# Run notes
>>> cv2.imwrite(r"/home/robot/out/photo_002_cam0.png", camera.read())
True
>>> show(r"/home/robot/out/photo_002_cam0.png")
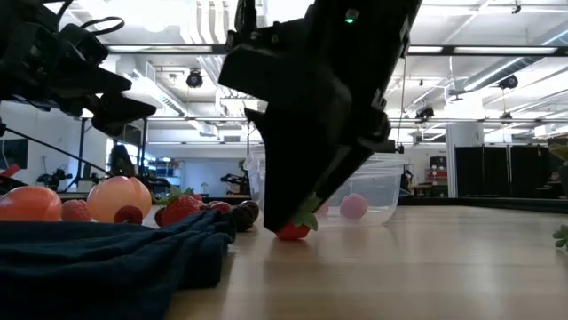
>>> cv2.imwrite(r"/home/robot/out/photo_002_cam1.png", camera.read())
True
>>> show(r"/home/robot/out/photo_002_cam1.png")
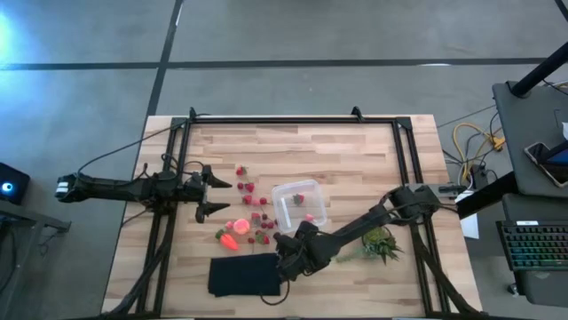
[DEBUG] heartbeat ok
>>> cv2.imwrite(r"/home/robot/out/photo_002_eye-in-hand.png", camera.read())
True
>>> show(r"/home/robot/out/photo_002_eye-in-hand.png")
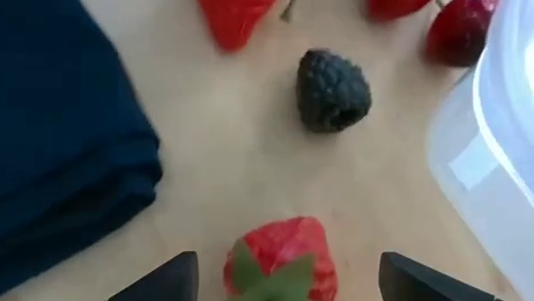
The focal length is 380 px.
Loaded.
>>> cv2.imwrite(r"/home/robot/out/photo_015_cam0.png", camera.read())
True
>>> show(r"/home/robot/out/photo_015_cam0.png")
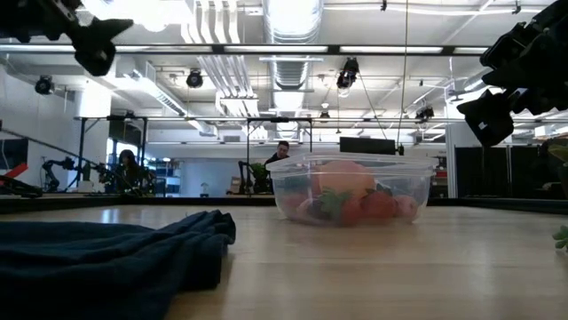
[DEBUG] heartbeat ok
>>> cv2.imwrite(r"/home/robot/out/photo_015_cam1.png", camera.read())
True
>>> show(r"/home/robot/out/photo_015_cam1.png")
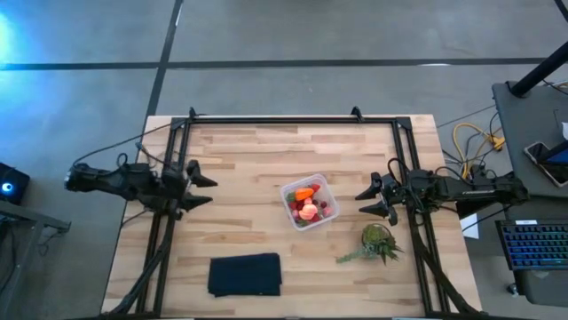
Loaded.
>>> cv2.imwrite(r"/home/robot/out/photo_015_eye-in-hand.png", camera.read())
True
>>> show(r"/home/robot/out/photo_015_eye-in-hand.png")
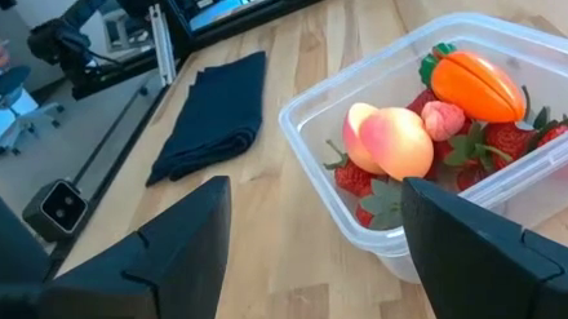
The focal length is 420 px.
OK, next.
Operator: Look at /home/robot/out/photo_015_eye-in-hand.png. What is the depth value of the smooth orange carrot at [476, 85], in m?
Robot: 0.238 meters
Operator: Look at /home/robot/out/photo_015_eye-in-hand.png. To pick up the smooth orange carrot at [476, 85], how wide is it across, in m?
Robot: 0.030 meters
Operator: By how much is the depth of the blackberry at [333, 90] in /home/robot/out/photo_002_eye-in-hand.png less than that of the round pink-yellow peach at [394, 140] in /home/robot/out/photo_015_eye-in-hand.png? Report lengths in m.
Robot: 0.129 meters
